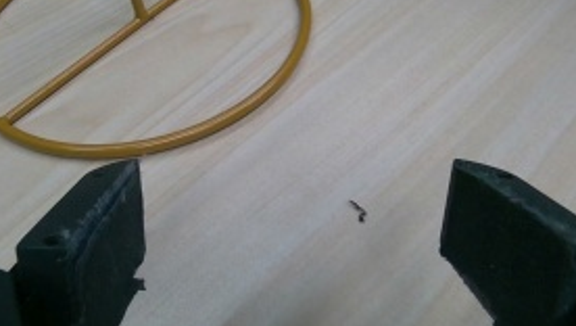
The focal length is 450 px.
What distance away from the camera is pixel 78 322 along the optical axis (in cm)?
6.7

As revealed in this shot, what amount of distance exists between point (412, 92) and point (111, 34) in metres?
0.138

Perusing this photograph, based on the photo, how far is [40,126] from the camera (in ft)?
0.575

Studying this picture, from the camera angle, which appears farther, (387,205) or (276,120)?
(276,120)

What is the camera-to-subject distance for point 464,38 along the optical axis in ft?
0.667

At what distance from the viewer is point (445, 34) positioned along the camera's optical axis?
0.205 metres

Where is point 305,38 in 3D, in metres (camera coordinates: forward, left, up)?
(0.199, -0.007, 0.054)

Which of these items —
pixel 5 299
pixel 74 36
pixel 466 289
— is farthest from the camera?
pixel 74 36

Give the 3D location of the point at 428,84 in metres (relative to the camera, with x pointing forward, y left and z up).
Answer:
(0.188, -0.057, 0.032)

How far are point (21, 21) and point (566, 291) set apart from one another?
0.241m

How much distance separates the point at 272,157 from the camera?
0.167 m

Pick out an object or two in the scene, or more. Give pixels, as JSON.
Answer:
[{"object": "flat ring", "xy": [136, 40]}]

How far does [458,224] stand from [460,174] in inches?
0.42

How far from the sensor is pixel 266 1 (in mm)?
219

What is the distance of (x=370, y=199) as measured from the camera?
156 millimetres

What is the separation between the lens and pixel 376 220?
152mm

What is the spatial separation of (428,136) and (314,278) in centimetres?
7.1

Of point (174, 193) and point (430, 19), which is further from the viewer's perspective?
point (430, 19)
